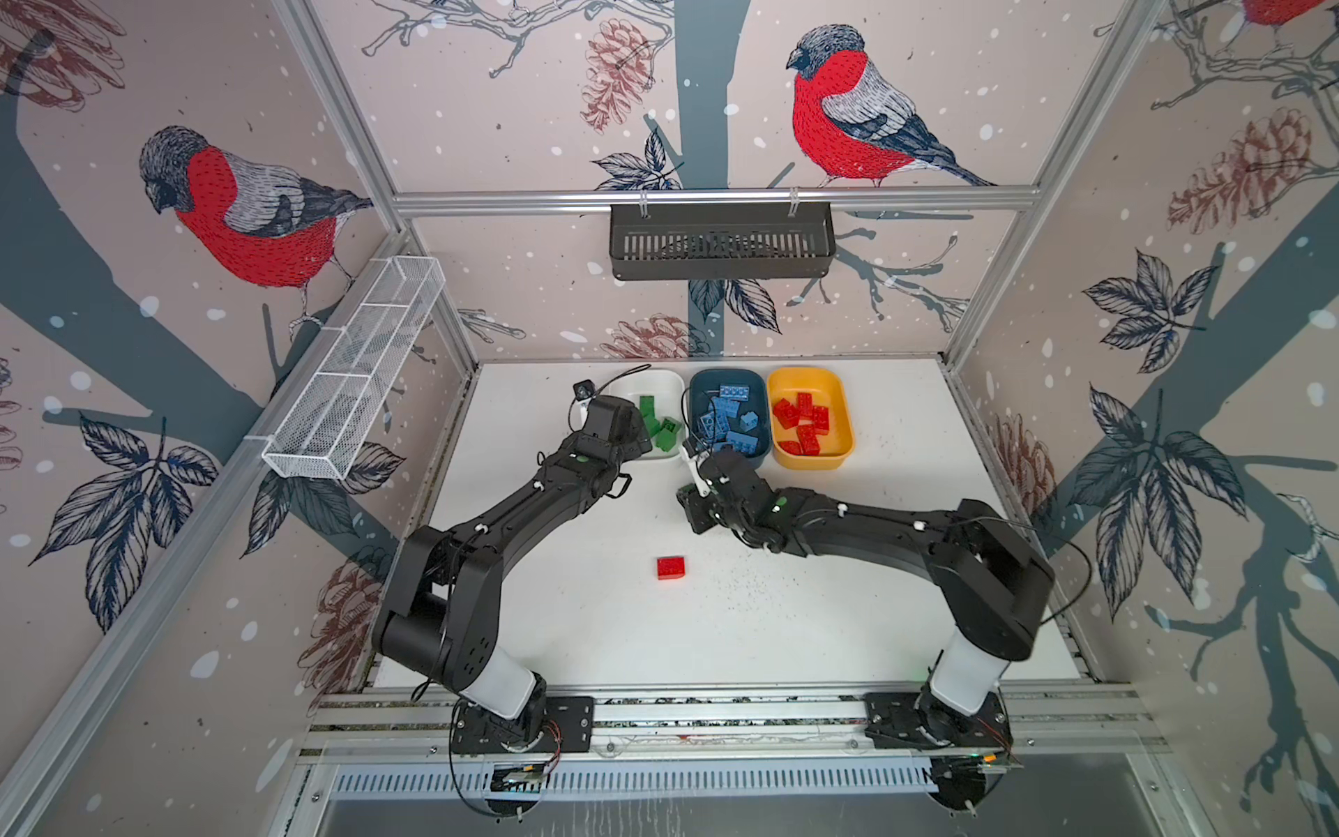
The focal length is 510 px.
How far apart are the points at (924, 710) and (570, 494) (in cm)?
55.0
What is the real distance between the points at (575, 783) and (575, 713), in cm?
8.5
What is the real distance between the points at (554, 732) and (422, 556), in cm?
43.7
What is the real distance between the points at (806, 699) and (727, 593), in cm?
19.5
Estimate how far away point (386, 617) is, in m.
0.460
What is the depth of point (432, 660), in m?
0.443
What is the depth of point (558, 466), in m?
0.648
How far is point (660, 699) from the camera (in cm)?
78.1
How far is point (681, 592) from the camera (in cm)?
87.6
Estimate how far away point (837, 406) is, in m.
1.106
